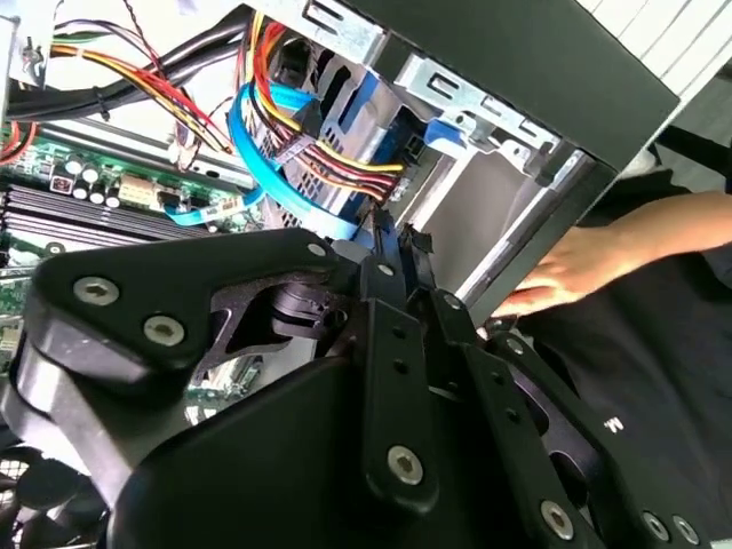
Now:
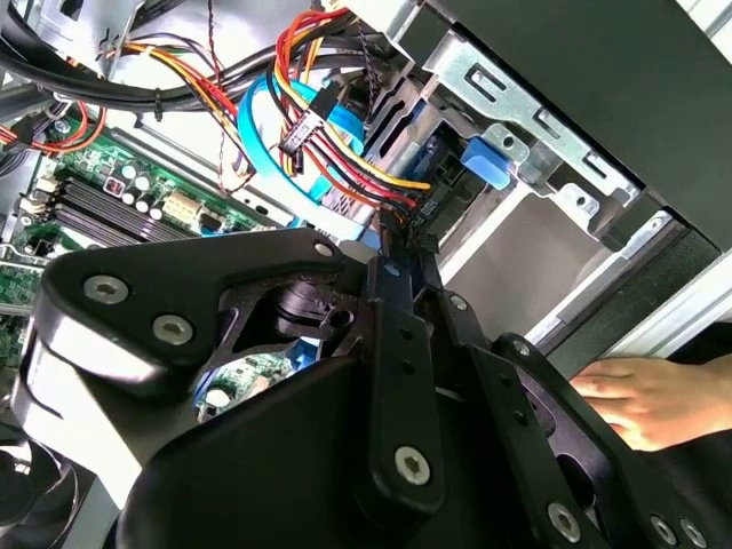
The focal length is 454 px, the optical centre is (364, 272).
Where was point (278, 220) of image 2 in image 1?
[229, 179]
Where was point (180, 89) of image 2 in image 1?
[119, 83]
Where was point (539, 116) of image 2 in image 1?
[485, 102]
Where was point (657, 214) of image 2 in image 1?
[573, 153]
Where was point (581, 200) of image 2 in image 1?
[516, 150]
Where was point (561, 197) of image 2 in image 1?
[501, 150]
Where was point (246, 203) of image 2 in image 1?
[196, 170]
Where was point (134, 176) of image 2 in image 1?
[80, 170]
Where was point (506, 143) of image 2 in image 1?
[458, 120]
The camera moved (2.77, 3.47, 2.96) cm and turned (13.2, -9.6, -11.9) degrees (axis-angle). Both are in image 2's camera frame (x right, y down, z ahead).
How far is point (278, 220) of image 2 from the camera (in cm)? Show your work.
In image 1: (229, 179)
Lens distortion: small
With the camera's turn undone = (229, 179) rotated by (-13.2, 9.6, 11.9) degrees = (321, 269)
Disparity in y = 269 - 220 = 49 px
Pixels from centre = 269 - 272 = -3 px
Depth = (focal length * move down - pixels from centre * move ahead) / disparity = (454 * 3.47 - (-3) * 2.96) / 49 = (1575.38 - (-8.88)) / 49 = 1584.26 / 49 = 32.3 cm
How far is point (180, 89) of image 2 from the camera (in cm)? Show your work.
In image 1: (119, 83)
Lens distortion: small
With the camera's turn undone = (119, 83) rotated by (-13.2, 9.6, 11.9) degrees = (250, 172)
Disparity in y = 172 - 89 = 83 px
Pixels from centre = 172 - 272 = -100 px
Depth = (focal length * move down - pixels from centre * move ahead) / disparity = (454 * 3.47 - (-100) * 2.96) / 83 = (1575.38 - (-296)) / 83 = 1871.38 / 83 = 22.5 cm
